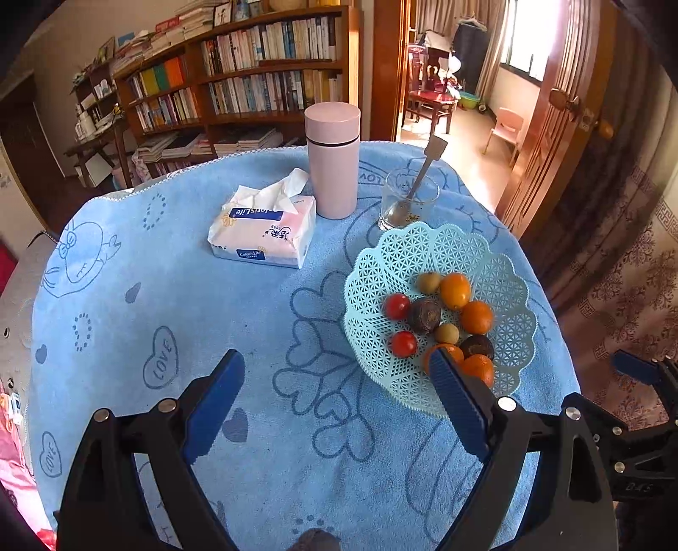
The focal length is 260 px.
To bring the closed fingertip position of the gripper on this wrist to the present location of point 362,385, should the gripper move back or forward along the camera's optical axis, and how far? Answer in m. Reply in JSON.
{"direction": "forward", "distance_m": 0.117}

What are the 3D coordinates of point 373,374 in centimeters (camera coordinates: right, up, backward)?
(3.1, -8.0, -20.7)

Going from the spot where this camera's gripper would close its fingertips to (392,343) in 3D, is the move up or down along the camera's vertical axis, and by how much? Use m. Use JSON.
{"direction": "down", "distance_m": 0.030}

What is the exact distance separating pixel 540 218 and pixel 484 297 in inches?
18.33

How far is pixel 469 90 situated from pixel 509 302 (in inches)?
178.62

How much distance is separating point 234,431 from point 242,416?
0.063 ft

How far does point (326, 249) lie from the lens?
335 millimetres

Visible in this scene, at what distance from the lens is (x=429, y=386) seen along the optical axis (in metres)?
0.234

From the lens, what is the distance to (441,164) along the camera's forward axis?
0.421 m

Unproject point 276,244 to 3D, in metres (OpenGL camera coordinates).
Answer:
(-0.069, 0.041, -0.294)

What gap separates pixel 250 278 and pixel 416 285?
0.663 ft

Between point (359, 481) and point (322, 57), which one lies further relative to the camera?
point (322, 57)

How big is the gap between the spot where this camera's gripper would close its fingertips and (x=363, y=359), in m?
0.101

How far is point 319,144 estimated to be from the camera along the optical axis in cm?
26.4

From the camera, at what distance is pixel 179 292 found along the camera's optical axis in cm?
30.2

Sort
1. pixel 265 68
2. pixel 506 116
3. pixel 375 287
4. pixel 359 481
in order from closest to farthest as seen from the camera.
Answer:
1. pixel 359 481
2. pixel 375 287
3. pixel 265 68
4. pixel 506 116

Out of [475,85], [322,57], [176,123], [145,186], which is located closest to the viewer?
[145,186]

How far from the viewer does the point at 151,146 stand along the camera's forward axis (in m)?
1.309

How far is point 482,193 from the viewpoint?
1673mm

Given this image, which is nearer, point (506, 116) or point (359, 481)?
point (359, 481)

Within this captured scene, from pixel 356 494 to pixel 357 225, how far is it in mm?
330

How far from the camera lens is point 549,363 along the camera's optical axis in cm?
22.0

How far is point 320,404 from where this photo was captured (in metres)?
0.238

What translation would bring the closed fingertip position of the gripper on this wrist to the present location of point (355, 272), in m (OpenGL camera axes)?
(0.019, 0.042, -0.131)

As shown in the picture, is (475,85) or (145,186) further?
(475,85)

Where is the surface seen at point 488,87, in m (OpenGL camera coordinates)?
(2.357, 2.984, -2.680)

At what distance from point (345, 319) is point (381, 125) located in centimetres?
124.2
